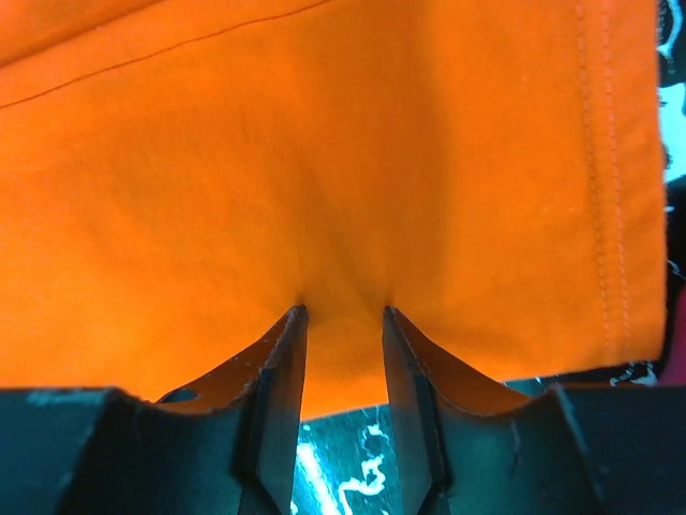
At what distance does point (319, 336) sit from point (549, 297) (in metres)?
0.081

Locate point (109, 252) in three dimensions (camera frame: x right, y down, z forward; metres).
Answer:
(-0.082, -0.003, 0.144)

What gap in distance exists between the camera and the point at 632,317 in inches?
5.64

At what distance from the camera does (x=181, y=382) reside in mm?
162

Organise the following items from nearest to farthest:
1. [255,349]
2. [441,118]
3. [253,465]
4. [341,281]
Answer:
[253,465]
[255,349]
[441,118]
[341,281]

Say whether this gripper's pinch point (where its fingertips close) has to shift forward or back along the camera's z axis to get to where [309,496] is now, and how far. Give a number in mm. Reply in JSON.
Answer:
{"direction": "forward", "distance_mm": 38}

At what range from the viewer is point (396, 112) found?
124mm

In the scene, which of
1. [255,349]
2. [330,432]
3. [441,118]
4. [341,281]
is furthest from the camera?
[330,432]

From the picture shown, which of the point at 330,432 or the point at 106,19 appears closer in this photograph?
the point at 106,19

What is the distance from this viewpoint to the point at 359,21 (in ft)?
0.374

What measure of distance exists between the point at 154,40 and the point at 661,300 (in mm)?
181

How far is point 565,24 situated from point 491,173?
4.4 centimetres

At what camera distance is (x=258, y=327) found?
15.3 centimetres

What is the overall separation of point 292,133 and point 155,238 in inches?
2.32

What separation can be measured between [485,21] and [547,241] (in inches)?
2.73

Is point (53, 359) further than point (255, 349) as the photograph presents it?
Yes

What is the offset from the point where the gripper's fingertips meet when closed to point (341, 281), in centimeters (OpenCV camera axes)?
(0.0, -1.3, -0.5)

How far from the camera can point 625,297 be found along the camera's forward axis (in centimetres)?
14.1

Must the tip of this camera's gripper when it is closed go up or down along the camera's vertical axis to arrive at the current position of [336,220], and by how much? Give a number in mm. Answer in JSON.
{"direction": "up", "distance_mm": 33}

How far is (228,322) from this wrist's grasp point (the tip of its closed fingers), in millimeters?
41

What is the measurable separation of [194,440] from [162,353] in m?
0.123

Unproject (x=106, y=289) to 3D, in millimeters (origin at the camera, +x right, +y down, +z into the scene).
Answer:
(-86, 10, 149)

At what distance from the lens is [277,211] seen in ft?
0.448

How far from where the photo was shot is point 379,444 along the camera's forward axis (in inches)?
6.96

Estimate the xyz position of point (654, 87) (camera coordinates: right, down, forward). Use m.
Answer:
(0.090, -0.051, 0.122)

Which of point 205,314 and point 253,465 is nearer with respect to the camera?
point 253,465

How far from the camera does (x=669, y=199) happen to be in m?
0.140
